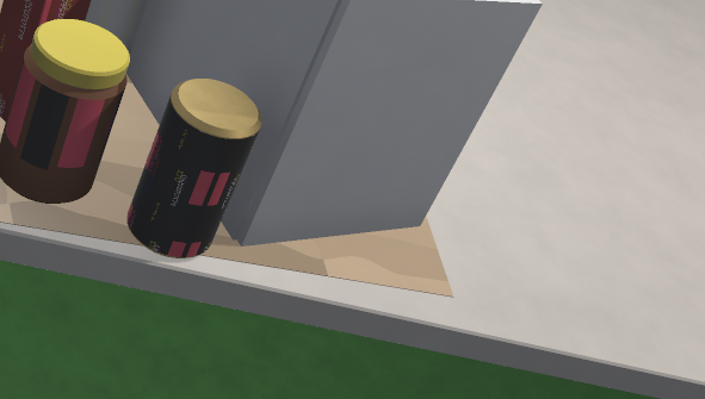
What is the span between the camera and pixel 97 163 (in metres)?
0.851

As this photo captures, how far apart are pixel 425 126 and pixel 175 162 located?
0.211m

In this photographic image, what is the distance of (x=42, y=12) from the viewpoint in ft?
2.765

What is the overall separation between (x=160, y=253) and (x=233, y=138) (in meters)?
0.114

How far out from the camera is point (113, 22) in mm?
941

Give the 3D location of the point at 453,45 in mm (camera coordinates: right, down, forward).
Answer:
(75, -114, 861)

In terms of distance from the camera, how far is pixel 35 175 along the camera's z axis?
0.828 m

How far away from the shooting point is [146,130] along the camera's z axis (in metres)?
0.966

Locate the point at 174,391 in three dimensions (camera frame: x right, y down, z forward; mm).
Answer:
(-271, 293, 1793)

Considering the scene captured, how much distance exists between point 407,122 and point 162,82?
0.215 metres

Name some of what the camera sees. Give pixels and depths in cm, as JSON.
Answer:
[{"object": "can", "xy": [193, 167], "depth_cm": 80.4}, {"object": "jar", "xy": [62, 111], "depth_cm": 79.5}]

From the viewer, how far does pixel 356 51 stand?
0.810 metres

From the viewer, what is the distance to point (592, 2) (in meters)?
1.577

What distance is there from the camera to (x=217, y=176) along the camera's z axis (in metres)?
0.813
